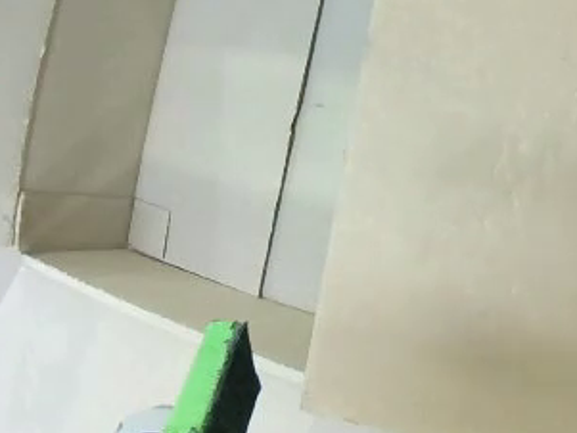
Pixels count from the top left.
**If I'm looking through this camera, how far away is the spot at pixel (539, 25)? Use a full sentence.**
Relative to the camera, the spot at pixel (539, 25) sits at a depth of 22.6 centimeters.

**When you look at this photo, can you tell me which of the two, the spot at pixel (455, 403) or the spot at pixel (186, 332), is positioned farther away from the camera that took it? Use a full sentence.**
Depth comparison of the spot at pixel (455, 403) and the spot at pixel (186, 332): the farther is the spot at pixel (186, 332).

**Depth-wise, how much farther is the spot at pixel (409, 374) than the spot at pixel (206, 426)? Use a full sentence.**
The offset in depth of the spot at pixel (409, 374) relative to the spot at pixel (206, 426) is 13.2 centimeters.

**Could you work out the distance between the spot at pixel (455, 403) and the spot at pixel (539, 25)? Reply in plain English.**
Straight-line distance, the spot at pixel (455, 403) to the spot at pixel (539, 25): 14.0 centimeters.

**Is it the case that the spot at pixel (499, 125) is closer to the camera than the spot at pixel (301, 41)?**
Yes.

